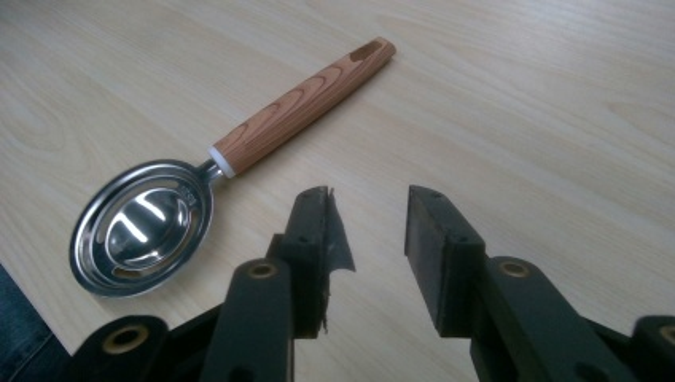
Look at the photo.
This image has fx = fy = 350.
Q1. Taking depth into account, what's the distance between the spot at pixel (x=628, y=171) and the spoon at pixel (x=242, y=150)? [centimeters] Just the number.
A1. 18.7

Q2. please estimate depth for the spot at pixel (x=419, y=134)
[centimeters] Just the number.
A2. 18.9

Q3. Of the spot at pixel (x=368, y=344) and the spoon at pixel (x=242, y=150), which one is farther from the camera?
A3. spoon at pixel (x=242, y=150)

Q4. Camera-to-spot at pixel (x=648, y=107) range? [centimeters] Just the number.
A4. 17.7

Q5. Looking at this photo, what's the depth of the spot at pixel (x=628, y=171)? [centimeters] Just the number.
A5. 16.4

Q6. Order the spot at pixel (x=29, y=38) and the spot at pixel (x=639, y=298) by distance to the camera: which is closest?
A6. spot at pixel (x=639, y=298)

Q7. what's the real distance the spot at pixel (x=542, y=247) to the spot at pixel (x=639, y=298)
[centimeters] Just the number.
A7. 3.9

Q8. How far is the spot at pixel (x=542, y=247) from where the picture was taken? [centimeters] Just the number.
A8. 15.4

